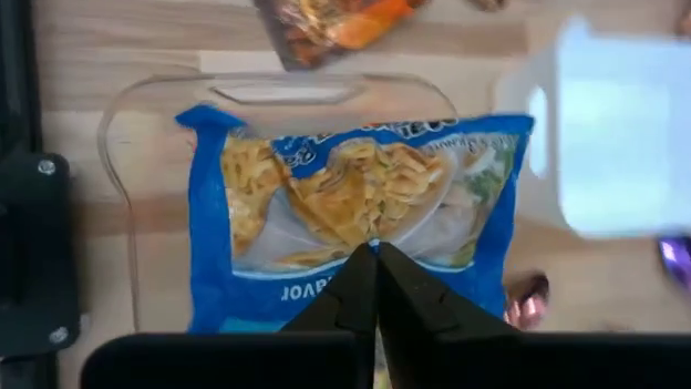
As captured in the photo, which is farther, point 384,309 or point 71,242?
point 71,242

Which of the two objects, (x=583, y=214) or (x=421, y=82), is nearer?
(x=583, y=214)

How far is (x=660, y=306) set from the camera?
0.345m

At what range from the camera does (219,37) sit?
264 mm

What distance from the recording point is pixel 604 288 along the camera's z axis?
0.332 meters

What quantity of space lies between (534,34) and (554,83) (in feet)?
0.311

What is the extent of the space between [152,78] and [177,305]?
16.5cm

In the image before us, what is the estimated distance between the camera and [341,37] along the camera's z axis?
27.7cm

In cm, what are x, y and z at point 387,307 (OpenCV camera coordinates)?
(1.0, 2.7, 8.5)

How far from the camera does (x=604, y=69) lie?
0.306m

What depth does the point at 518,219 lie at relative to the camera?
316 mm

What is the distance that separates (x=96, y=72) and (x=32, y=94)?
0.133 ft

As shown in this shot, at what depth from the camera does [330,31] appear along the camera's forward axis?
0.276 metres

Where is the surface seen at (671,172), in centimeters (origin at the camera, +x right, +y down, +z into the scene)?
(29.1, -2.0, 31.6)

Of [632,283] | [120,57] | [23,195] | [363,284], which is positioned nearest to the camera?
[363,284]

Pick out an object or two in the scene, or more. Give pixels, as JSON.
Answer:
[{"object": "blue noodle bag", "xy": [354, 231]}, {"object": "clear tray", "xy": [120, 160]}]

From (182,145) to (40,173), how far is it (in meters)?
0.084

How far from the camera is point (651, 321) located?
34.3 centimetres
